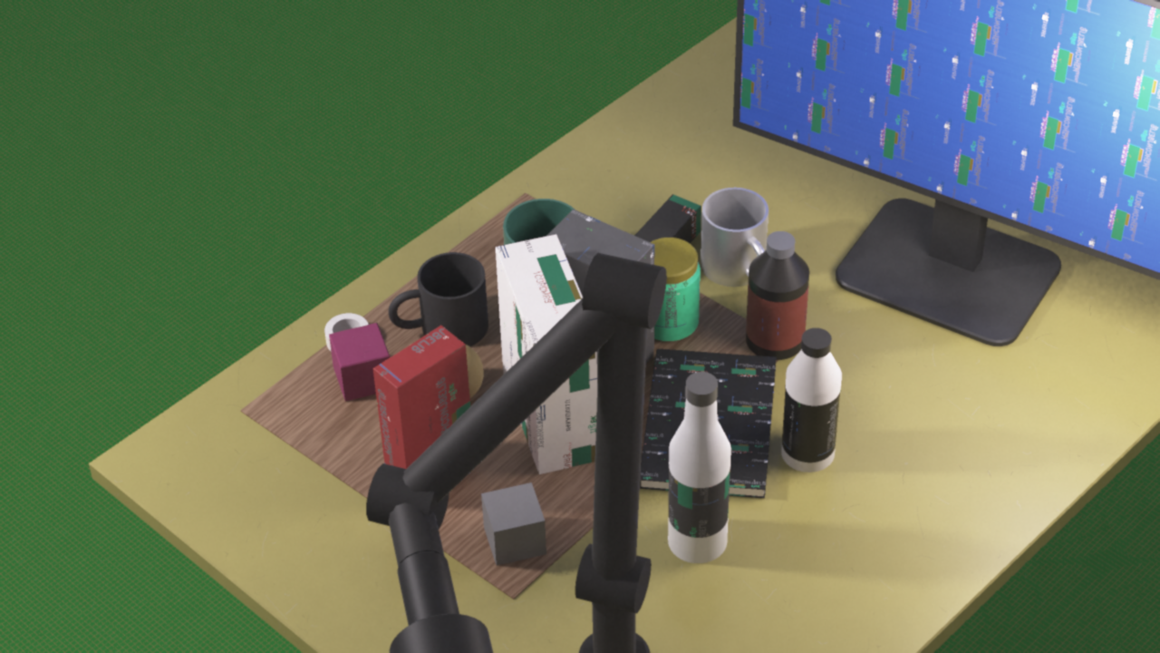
<question>What depth does the camera see the jar at x=679, y=288 at? Use feet. Number only.</question>
<answer>8.0</answer>
<question>Give me the depth of pixel x=743, y=122. Use feet. Number only.</question>
<answer>8.5</answer>
<question>Next, the distance between the box at x=420, y=394 and the monitor at x=969, y=139. Use feet. Number only.</question>
<answer>2.2</answer>
<question>How far does the camera sit from the bottle at x=699, y=476? Use feet. Number only.</question>
<answer>7.2</answer>
